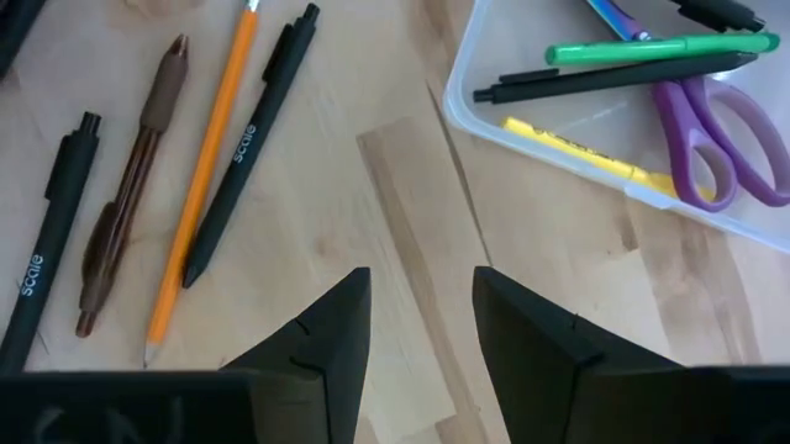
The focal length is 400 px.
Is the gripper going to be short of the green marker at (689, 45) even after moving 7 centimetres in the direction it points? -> Yep.
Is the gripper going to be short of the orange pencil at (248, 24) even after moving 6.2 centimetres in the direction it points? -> Yep.
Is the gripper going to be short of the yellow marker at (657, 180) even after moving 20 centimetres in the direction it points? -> Nope.
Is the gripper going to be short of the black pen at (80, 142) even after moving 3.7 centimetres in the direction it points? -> Yep.
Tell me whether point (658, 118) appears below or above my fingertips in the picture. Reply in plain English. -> Point (658, 118) appears above the fingertips in the picture.
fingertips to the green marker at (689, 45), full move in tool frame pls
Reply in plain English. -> Using the gripper's own axes, the move from the fingertips to the green marker at (689, 45) is 139 millimetres right, 70 millimetres up and 125 millimetres forward.
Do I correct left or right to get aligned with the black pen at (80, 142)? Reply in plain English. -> To bring the tool in line with the black pen at (80, 142), nudge it left.
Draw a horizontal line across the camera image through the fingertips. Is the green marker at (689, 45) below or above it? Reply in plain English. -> In the camera image, the green marker at (689, 45) is above the fingertips.
